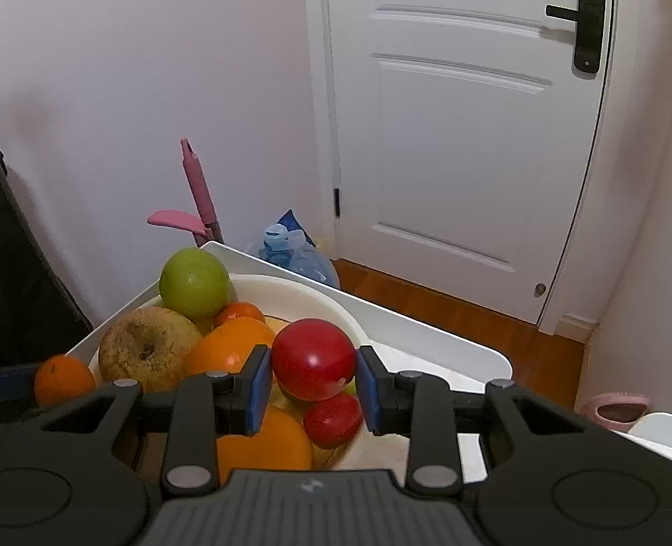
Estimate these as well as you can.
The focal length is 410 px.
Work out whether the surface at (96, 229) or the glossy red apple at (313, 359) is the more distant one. The surface at (96, 229) is farther.
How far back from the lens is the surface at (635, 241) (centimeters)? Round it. Depth: 93 cm.
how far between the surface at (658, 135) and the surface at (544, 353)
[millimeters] Around 753 mm, point to point.
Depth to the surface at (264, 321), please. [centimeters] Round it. The camera is 31 cm from the surface at (264, 321).
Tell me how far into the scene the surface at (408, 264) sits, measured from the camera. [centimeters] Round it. Roughly 144 cm from the viewpoint.
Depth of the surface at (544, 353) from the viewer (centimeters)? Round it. I'd say 121 cm.
